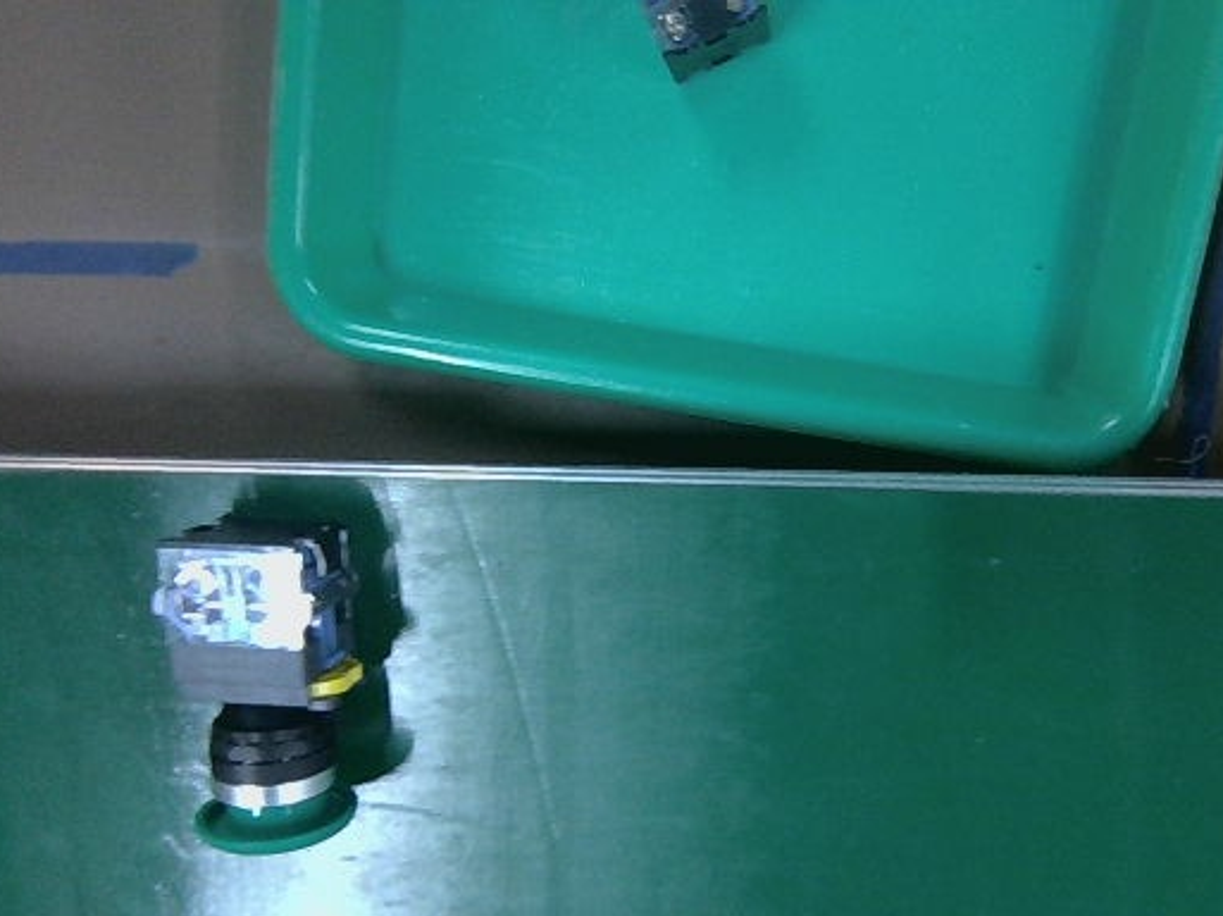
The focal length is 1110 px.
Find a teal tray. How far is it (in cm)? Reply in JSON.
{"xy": [914, 225], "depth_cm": 31.8}
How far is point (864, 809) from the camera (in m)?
0.286
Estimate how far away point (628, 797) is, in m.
0.289
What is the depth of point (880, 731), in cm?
28.1
